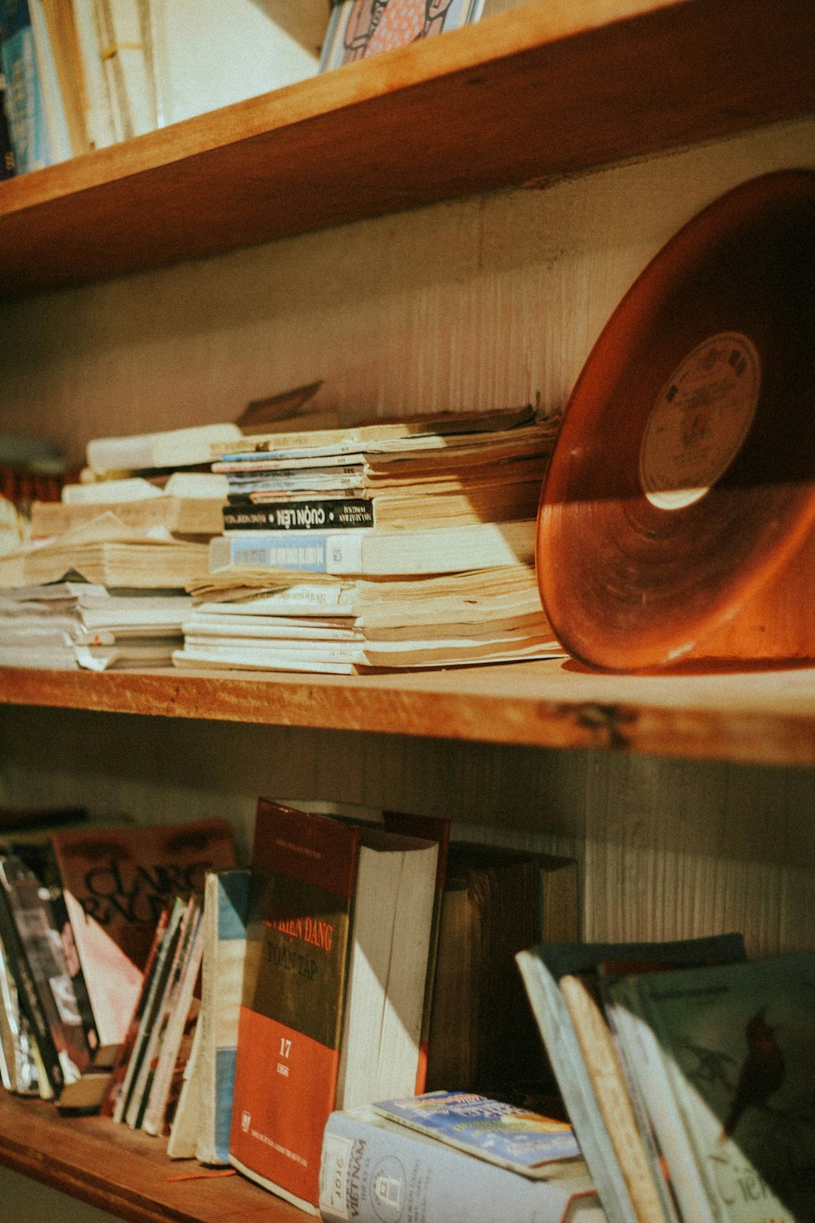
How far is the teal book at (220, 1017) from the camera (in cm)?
117.8
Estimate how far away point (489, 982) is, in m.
1.08
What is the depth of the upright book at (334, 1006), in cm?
106.8
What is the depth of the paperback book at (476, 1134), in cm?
94.9
